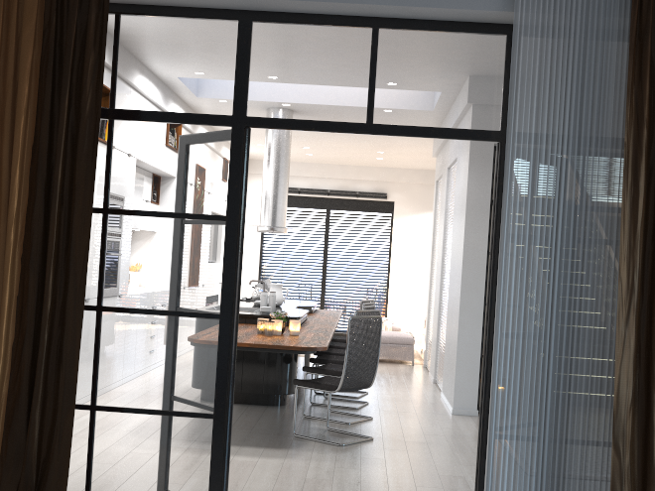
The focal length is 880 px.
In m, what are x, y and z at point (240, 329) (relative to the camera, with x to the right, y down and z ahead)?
(-0.75, 0.73, 7.59)

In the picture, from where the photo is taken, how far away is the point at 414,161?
15.8 meters

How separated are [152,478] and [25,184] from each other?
64.6 inches

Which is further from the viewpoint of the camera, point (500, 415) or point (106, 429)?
point (106, 429)

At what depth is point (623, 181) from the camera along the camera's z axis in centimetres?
413

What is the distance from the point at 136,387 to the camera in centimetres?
460

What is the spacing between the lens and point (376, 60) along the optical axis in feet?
15.0

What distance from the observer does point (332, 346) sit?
10229mm

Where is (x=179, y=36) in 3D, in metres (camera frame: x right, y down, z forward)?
(-0.78, -1.09, 4.63)

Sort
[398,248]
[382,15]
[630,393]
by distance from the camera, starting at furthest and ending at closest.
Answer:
1. [398,248]
2. [382,15]
3. [630,393]

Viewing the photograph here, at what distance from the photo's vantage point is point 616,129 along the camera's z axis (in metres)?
4.26

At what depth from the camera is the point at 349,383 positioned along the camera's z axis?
692cm

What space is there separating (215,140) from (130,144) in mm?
450

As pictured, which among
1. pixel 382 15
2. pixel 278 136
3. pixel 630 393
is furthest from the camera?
pixel 278 136

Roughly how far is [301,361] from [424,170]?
8666 millimetres

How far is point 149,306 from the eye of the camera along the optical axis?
461cm

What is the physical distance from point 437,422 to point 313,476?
2.64 metres

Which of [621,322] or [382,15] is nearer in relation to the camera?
[621,322]

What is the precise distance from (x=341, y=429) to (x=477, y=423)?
1516 mm

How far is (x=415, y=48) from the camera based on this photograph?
4.58m

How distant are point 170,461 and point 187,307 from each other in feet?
2.66

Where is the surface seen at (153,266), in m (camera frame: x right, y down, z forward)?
(-0.91, 0.11, 4.61)

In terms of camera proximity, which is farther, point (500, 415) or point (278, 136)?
point (278, 136)
